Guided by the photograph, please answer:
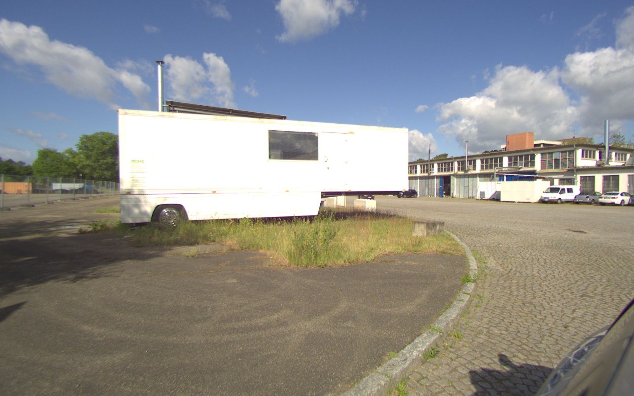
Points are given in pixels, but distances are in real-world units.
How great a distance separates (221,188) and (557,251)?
9630 millimetres

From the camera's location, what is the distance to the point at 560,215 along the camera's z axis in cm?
1915

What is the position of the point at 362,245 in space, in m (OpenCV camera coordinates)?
(1.15, 1.15, 7.59)

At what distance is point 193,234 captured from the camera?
28.8 ft

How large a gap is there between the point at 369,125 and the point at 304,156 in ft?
10.7

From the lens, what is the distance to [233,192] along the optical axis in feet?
35.7

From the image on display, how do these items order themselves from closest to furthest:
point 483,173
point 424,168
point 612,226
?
point 612,226, point 483,173, point 424,168

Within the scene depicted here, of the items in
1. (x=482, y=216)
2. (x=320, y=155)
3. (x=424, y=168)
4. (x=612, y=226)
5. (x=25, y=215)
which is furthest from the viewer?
(x=424, y=168)

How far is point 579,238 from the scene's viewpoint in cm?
1068

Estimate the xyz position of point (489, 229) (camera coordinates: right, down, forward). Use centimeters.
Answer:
(693, 133, 1286)

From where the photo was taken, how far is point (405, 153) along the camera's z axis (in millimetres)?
13278

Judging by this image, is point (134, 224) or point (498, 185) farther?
point (498, 185)

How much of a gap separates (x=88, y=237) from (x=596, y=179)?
5212 cm

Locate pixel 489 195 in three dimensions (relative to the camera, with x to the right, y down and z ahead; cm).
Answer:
(2647, 23, 4907)

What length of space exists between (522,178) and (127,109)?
178ft

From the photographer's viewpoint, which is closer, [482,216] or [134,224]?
[134,224]

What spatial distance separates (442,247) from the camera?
8093 millimetres

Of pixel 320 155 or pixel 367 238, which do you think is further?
pixel 320 155

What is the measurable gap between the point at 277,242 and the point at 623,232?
1383cm

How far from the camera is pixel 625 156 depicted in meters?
46.1

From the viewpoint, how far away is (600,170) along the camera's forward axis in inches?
1570

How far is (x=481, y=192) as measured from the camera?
50.3 m

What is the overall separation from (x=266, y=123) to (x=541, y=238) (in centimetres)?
972
